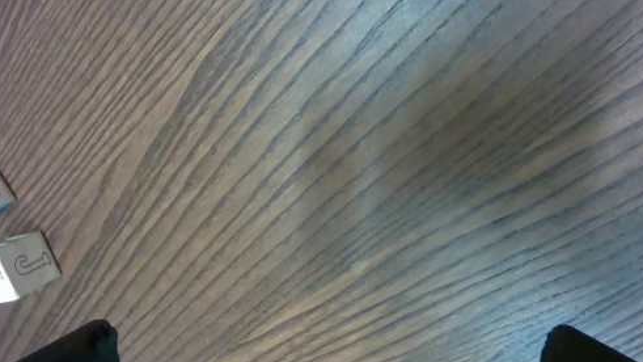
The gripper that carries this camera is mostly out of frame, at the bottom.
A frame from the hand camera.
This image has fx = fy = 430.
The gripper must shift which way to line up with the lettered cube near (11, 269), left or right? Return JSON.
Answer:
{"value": "left"}
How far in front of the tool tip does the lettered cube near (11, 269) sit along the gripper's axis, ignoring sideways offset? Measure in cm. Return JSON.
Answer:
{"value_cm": 12.1}
